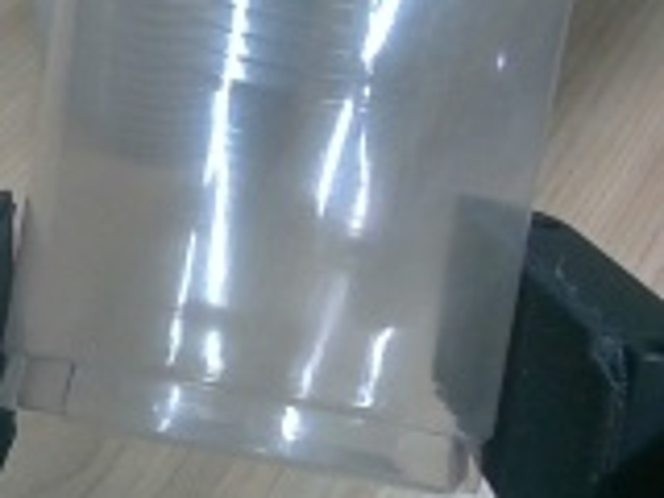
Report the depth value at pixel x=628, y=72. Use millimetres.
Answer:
276
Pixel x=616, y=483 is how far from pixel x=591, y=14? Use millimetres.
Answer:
230
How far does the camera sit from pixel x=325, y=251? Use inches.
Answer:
3.1
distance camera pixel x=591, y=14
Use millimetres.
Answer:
286
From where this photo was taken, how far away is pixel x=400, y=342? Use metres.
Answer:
0.081
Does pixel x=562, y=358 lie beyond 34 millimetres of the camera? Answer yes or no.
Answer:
yes
